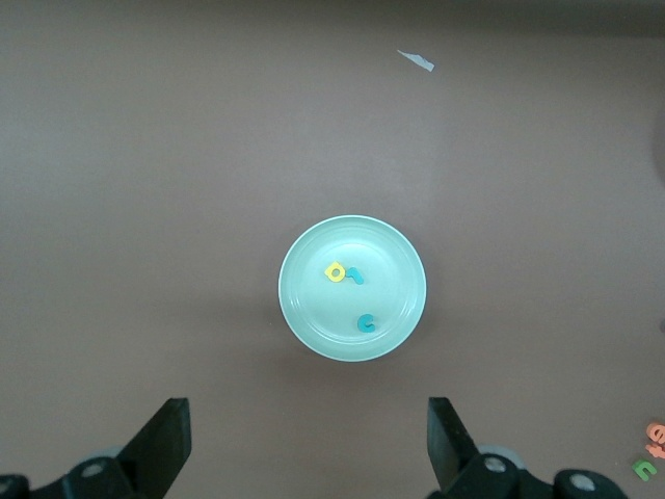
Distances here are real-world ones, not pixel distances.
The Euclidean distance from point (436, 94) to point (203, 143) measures 12.9 in.
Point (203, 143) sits 21.9 in from the camera.
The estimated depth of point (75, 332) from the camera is 22.8 in.
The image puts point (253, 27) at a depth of 21.5 in.
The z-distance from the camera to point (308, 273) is 22.0 in.
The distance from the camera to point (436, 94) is 21.4 in.
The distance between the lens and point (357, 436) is 22.7 in.
